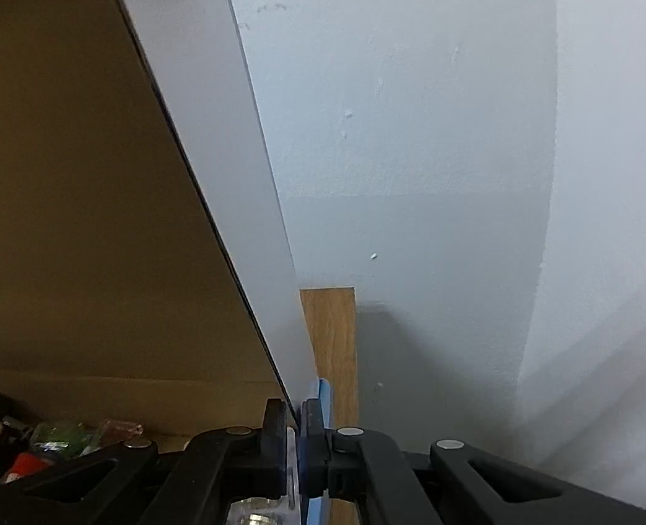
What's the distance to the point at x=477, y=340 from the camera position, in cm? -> 45.9 centimetres.
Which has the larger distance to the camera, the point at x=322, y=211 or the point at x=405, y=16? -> The point at x=322, y=211.
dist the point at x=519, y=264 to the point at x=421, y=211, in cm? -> 11.3 centimetres.
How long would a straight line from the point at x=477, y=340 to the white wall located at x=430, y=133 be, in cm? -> 21.9 centimetres.
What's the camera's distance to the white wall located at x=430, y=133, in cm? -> 36.7 centimetres.
